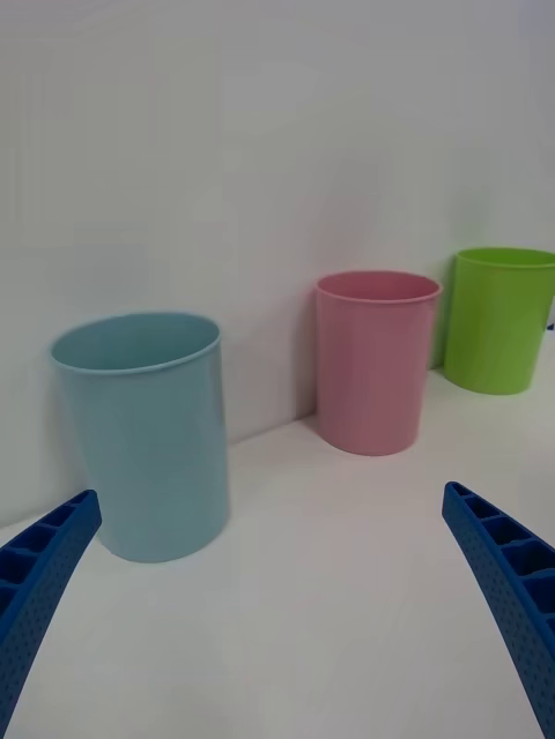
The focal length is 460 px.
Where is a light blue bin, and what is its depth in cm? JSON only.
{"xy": [147, 413], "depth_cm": 39.1}
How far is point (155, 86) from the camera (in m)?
0.454
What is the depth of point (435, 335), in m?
0.806
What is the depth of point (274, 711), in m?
0.331
